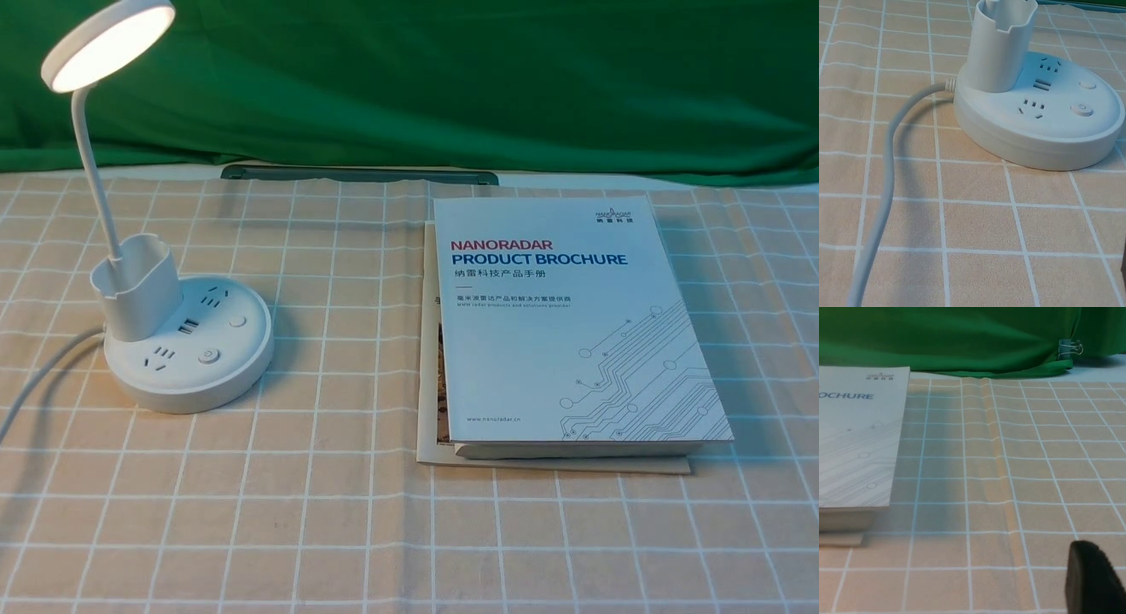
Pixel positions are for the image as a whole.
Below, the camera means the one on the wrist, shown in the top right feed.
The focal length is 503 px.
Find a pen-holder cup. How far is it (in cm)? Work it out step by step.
Position in the image: (999, 39)
Endpoints: (971, 34), (1027, 46)
Size in pixels = √((1027 − 971)² + (46 − 34)²) = 57 px
Actual size ≈ 4.1 cm
Distance from the camera = focal length × actual size ÷ size in pixels = 503 × 4.1 ÷ 57 = 36.2 cm
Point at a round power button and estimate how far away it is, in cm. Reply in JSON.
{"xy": [1080, 110], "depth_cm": 36.5}
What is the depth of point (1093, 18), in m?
0.614
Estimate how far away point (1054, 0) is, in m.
0.628
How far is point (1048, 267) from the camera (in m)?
0.287
